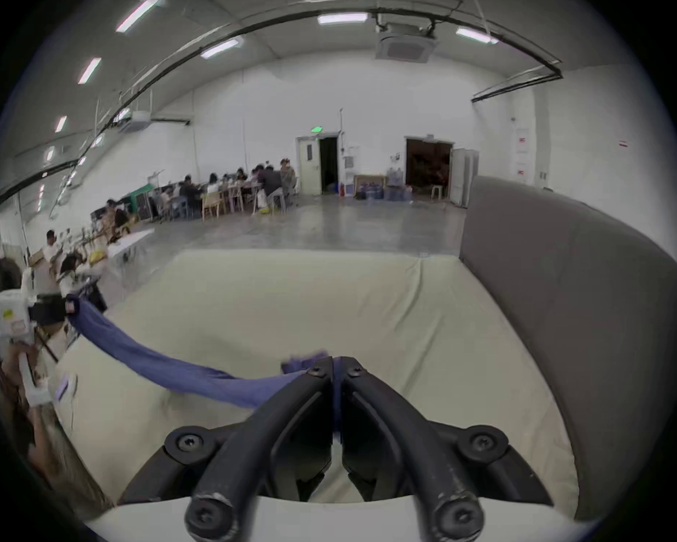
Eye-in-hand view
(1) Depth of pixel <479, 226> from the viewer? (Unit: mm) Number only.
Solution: 856
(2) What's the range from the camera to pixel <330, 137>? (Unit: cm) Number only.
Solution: 576.7
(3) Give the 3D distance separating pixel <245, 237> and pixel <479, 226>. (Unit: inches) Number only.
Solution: 127.9
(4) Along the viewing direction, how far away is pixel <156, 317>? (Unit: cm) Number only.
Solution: 66.2
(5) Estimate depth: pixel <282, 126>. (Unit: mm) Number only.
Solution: 5604
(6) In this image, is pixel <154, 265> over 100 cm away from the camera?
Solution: Yes
